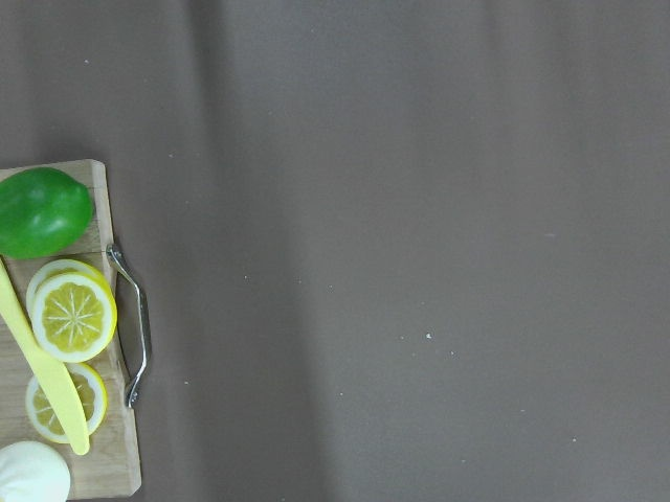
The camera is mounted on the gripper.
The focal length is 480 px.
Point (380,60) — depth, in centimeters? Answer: 33.4 centimeters
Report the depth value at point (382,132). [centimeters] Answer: 33.6 centimeters
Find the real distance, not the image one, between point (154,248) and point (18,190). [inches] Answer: 3.6 inches
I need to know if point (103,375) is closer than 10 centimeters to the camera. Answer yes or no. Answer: no
